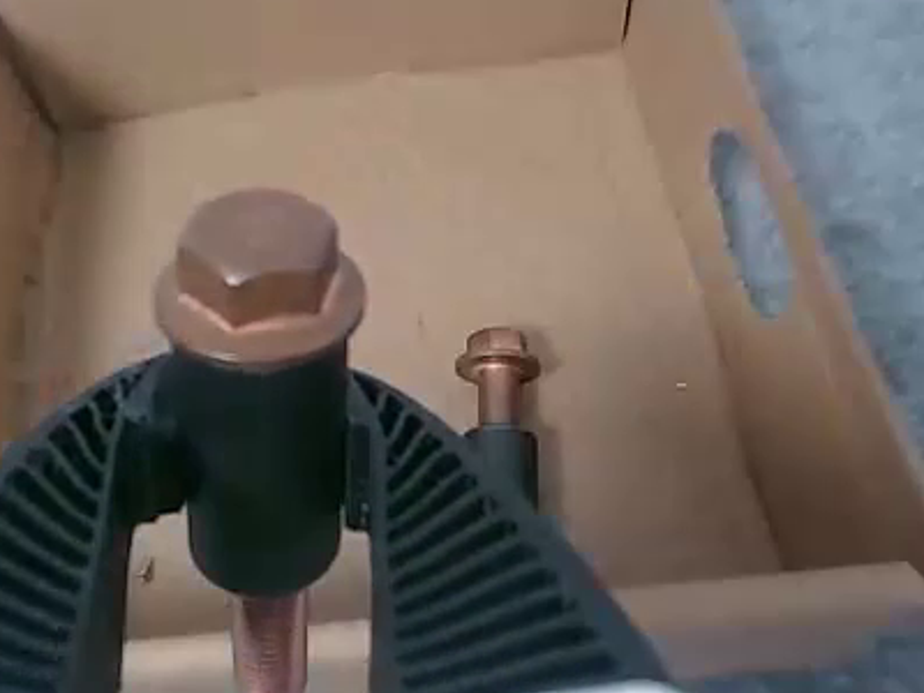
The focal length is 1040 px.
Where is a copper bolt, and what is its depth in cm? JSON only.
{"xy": [495, 359], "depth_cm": 25.8}
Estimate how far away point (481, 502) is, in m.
0.103
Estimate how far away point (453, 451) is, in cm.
11.0
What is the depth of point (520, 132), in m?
0.315
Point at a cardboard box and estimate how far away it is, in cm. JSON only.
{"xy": [495, 75], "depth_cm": 32.7}
